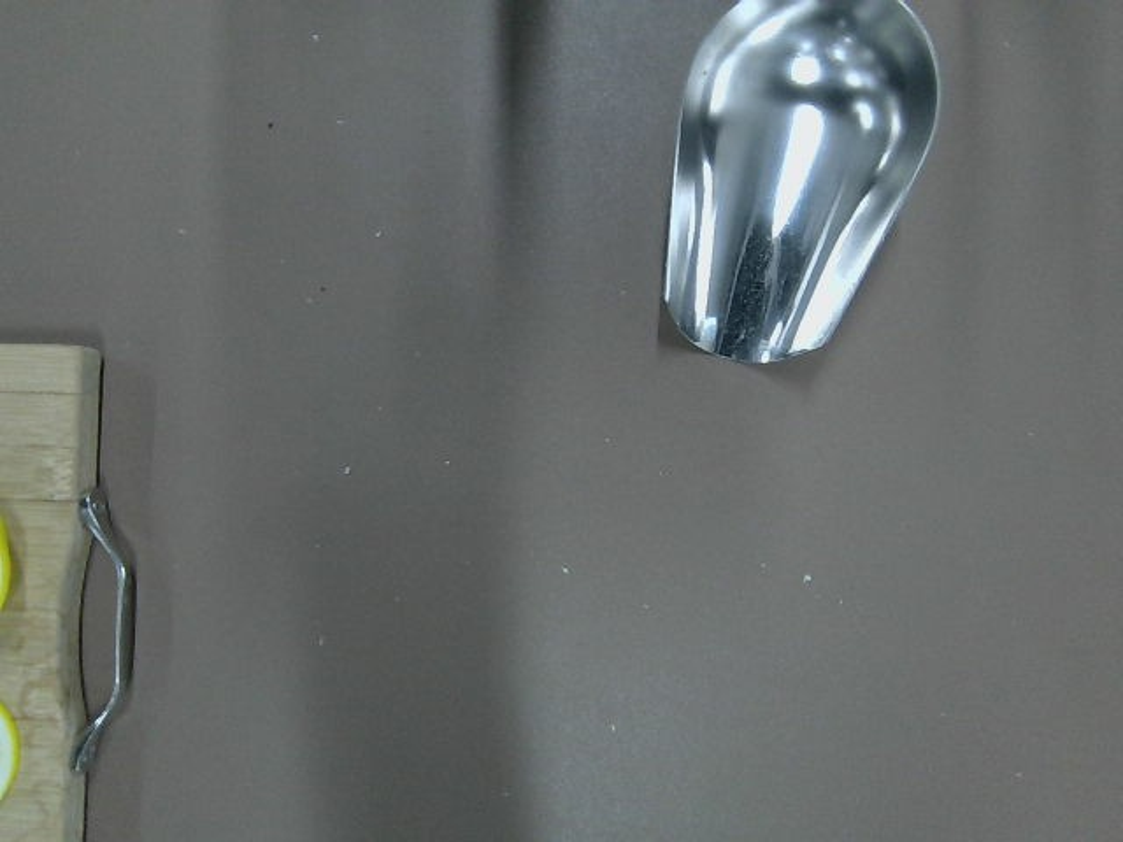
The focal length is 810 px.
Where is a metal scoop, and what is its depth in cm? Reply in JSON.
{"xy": [801, 174], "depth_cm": 32.7}
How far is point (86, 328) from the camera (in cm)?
35.5
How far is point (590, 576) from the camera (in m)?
0.348
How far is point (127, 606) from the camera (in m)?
0.349
